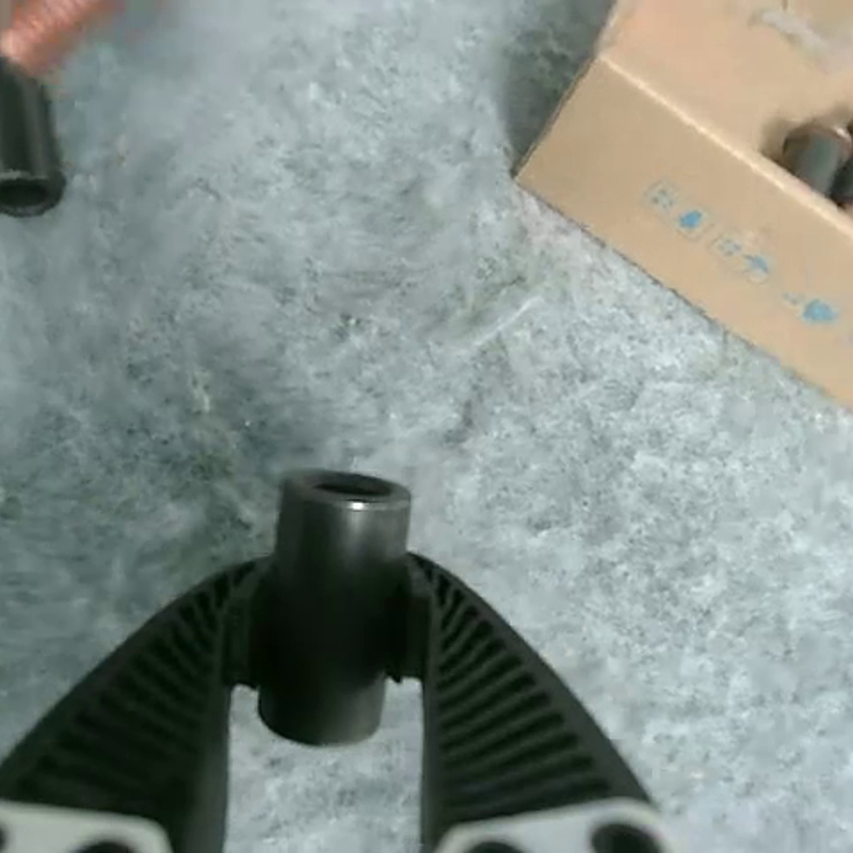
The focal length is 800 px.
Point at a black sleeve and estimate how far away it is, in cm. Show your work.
Position in the image: (340, 523)
Endpoints: (256, 604), (406, 612)
Apparent size = √((406 - 256)² + (612 - 604)²) = 150 px
Real size ≈ 2.2 cm
Depth = focal length · real size / apparent size = 800 · 2.2 / 150 = 11.7 cm
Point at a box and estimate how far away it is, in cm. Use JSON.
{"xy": [709, 221], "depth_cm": 21.3}
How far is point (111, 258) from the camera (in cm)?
19.7
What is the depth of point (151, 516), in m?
0.177
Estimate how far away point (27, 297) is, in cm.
18.7
